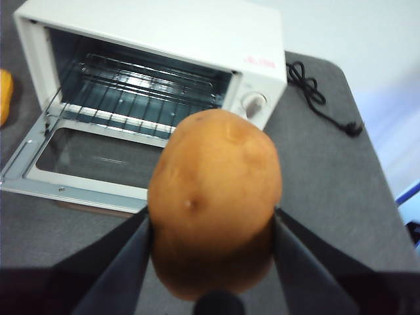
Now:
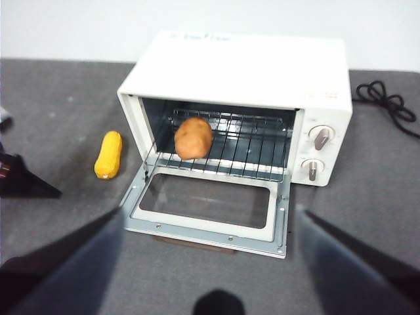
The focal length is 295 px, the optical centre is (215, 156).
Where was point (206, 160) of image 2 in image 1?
[125, 118]
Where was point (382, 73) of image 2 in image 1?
[301, 57]
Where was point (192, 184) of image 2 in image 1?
[106, 145]
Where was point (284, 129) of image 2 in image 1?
[213, 95]
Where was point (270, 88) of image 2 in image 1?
[209, 43]
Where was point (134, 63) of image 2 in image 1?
out of view
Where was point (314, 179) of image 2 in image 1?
hidden
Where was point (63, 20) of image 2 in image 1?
out of view
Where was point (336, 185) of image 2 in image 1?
hidden
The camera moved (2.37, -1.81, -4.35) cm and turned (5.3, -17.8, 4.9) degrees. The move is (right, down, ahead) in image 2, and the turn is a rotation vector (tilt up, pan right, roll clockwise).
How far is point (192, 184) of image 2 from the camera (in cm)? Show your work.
In image 1: (106, 145)
Lens distortion: small
Corrected for the turn = (106, 145) rotated by (-5.3, 17.8, -4.9) degrees = (203, 177)
Disparity in x = 203 - 192 = 11 px
Pixels from centre = 203 - 215 = -12 px
Depth = (focal length * move right - pixels from centre * move ahead) / disparity = (295 * 2.37 - (-12) * (-4.35)) / 11 = (699.15 - 52.2) / 11 = 646.95 / 11 = 58.8 cm
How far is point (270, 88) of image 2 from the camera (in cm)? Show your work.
In image 1: (209, 43)
Lens distortion: small
Corrected for the turn = (209, 43) rotated by (-5.3, 17.8, -4.9) degrees = (293, 67)
Disparity in x = 293 - 270 = 23 px
Pixels from centre = 293 - 215 = 78 px
Depth = (focal length * move right - pixels from centre * move ahead) / disparity = (295 * 2.37 - 78 * (-4.35)) / 23 = (699.15 - (-339.3)) / 23 = 1038.45 / 23 = 45.1 cm
